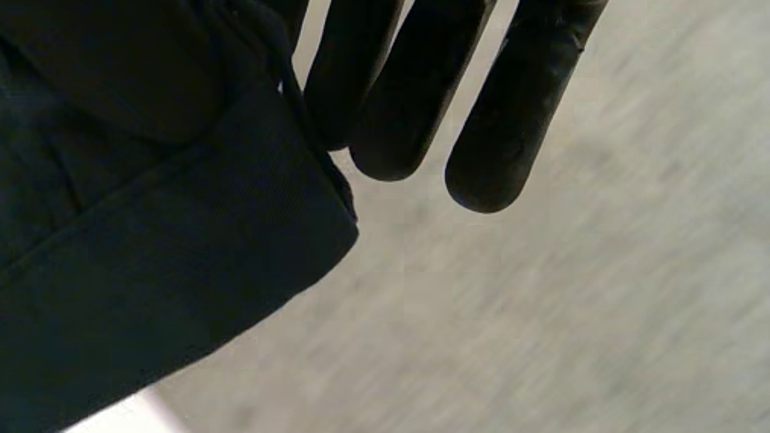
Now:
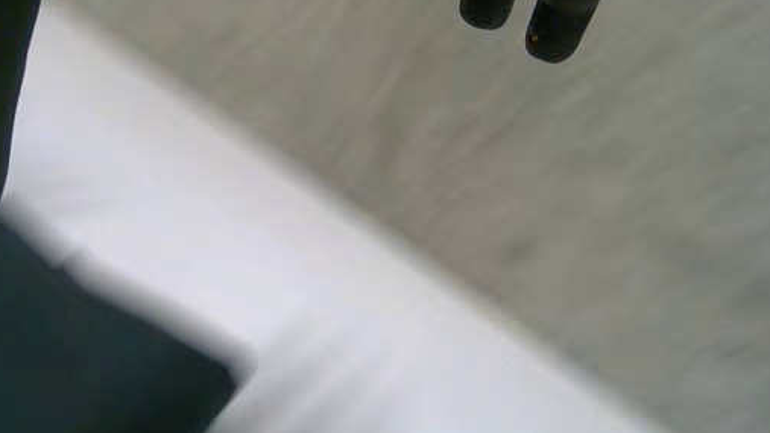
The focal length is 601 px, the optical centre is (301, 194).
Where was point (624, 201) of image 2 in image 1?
[329, 390]
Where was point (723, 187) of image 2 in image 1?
[396, 394]
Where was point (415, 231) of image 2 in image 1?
[170, 382]
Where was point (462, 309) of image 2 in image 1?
out of view
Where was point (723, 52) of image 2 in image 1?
[409, 291]
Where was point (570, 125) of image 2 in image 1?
[301, 320]
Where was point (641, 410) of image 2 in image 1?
out of view
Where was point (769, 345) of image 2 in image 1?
out of view
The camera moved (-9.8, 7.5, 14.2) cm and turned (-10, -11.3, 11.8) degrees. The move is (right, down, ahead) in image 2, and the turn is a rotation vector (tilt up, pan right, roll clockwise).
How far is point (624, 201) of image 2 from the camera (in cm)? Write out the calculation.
Same point in image 1: (329, 390)
Lens distortion: small
Without the rotation = (329, 390) rotated by (10, 11.3, -11.8) degrees = (476, 262)
Shift in x = 476 - 624 = -148 px
Pixels from centre = 476 - 301 = 175 px
Depth = (focal length × move right - pixels from centre × move ahead) / shift = (601 × (-9.8) - 175 × 14.2) / (-148) = (-5889.8 - 2485) / (-148) = -8374.8 / (-148) = 56.6 cm
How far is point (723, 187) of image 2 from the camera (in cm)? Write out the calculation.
Same point in image 1: (396, 394)
Lens distortion: small
Without the rotation = (396, 394) rotated by (10, 11.3, -11.8) degrees = (546, 255)
Shift in x = 546 - 723 = -177 px
Pixels from centre = 546 - 301 = 245 px
Depth = (focal length × move right - pixels from centre × move ahead) / shift = (601 × (-9.8) - 245 × 14.2) / (-177) = (-5889.8 - 3479) / (-177) = -9368.8 / (-177) = 52.9 cm
